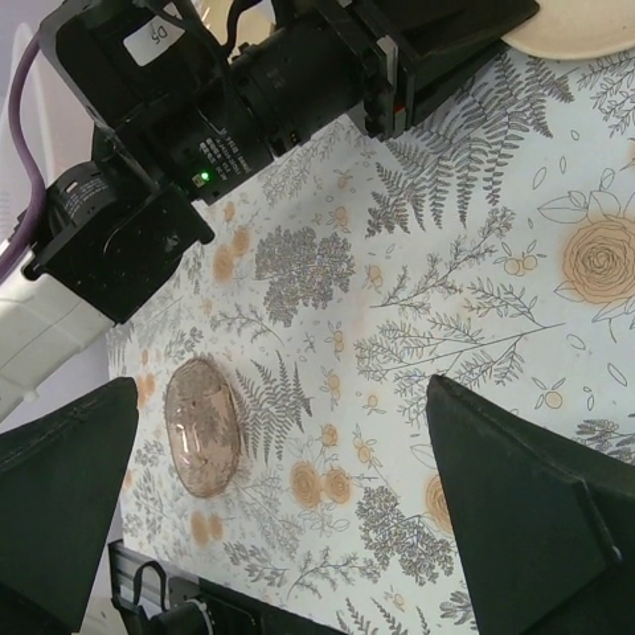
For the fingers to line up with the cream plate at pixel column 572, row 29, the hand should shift 14.7 cm to the right.
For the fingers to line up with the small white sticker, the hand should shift 6.1 cm to the left.
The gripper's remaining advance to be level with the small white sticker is 16.9 cm.
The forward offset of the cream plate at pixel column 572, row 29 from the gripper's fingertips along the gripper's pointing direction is 20.4 cm.
